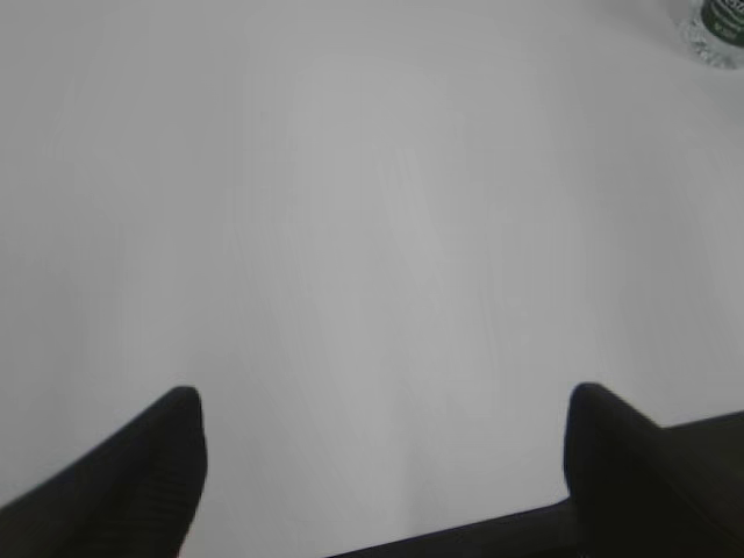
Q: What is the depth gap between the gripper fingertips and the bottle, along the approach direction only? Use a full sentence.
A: Depth-wise, along the approach, the bottle lies in front of the fingers by 33.7 centimeters.
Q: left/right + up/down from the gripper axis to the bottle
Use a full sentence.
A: To aim the arm at the bottle, jog it 23.3 centimeters right and 8.0 centimeters up.
